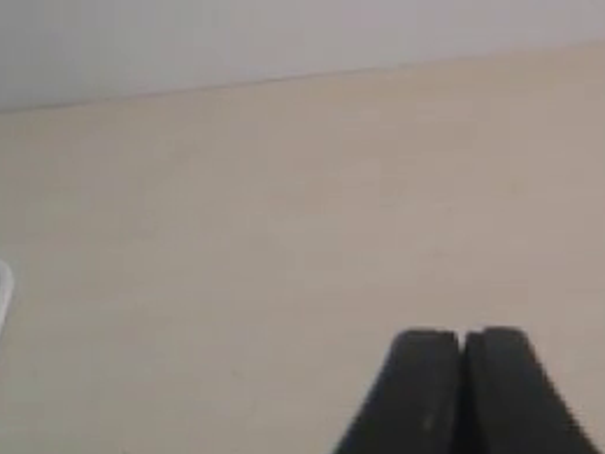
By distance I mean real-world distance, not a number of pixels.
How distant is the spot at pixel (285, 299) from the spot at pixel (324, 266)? They're about 0.026 m apart.
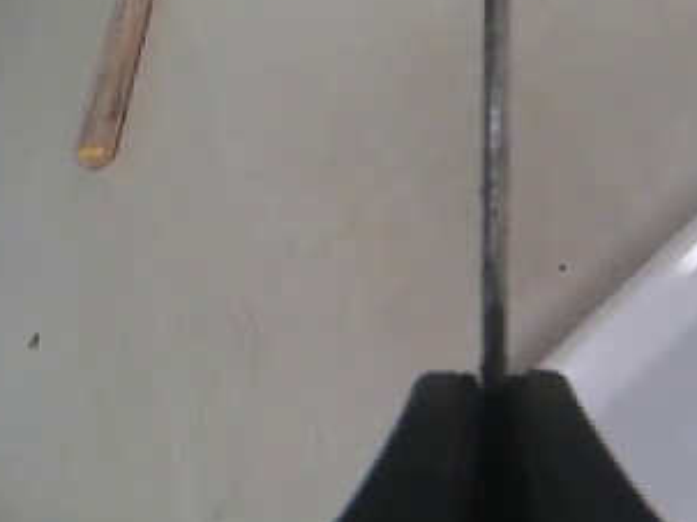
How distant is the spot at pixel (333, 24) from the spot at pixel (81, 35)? They're about 0.226 m apart.
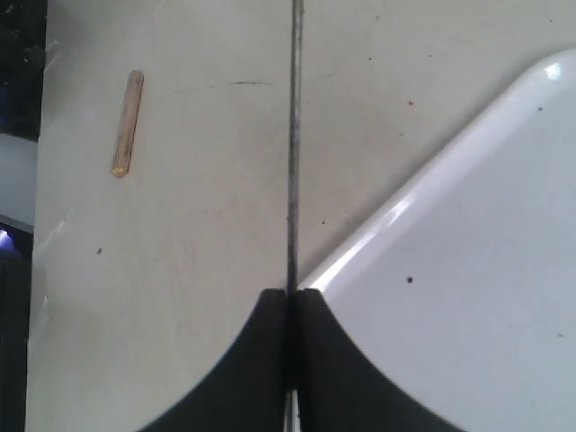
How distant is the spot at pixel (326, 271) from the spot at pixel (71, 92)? They're about 0.630 m apart.
